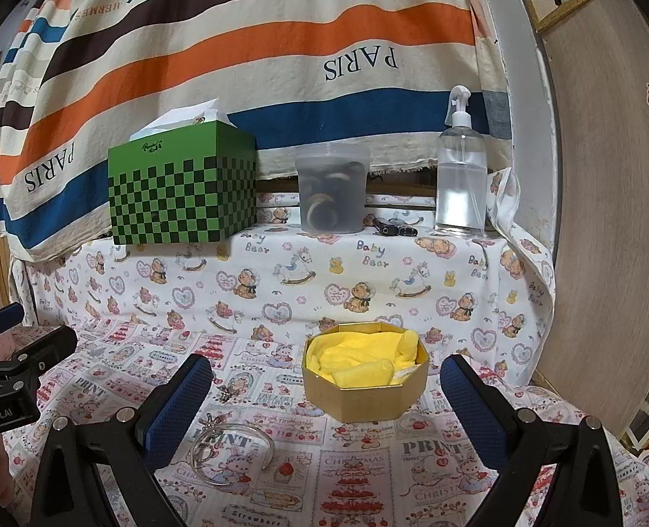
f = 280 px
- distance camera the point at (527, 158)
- 31.1 cm
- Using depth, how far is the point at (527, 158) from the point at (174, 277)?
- 53.5 cm
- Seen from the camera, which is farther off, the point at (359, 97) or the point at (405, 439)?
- the point at (359, 97)
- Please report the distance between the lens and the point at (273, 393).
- 24.7 cm
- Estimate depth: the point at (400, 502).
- 12.5 cm
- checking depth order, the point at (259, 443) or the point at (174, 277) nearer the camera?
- the point at (259, 443)
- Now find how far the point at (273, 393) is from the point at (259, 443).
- 6.7 cm
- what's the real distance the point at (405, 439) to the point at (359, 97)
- 39.1 cm
